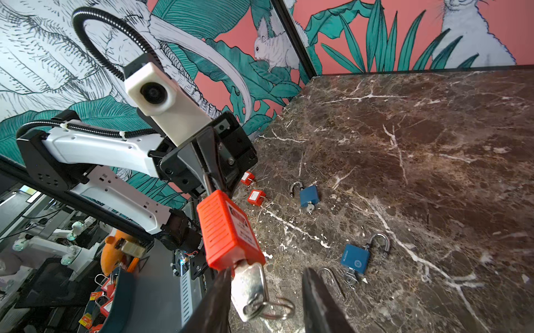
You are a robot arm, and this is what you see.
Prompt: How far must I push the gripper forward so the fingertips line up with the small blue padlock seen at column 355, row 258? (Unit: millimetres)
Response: 151 millimetres in the pointing direction.

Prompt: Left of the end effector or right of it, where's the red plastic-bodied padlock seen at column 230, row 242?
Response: Left, I think.

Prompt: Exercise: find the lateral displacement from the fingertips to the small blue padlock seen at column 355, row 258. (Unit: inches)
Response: 5.9 inches right, roughly.

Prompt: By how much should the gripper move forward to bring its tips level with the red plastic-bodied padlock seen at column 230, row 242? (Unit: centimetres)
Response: 1.6 centimetres.

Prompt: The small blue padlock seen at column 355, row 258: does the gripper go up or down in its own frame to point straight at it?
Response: Move down.

